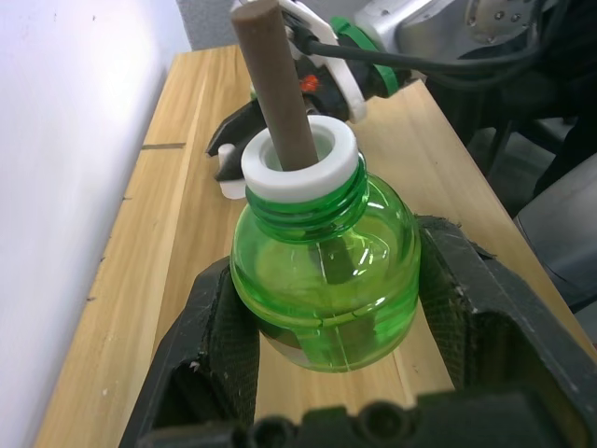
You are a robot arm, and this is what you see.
Can you tell whether the green liquid bottle is broader than 6 centimetres? Write 1 for yes and 0 for no. 0
In this picture, how far from the camera is the brown wick, in cm? Reply in plain English. The depth at the brown wick is 6.3 centimetres.
What would the green liquid bottle measure tip to tip, in cm? Reply in plain English. Lengthwise, the green liquid bottle comes in at around 5.7 centimetres.
how far is the green liquid bottle from the brown wick in real life
In cm, please. Reply in plain English. The actual distance between the brown wick and the green liquid bottle is close to 3.8 centimetres.
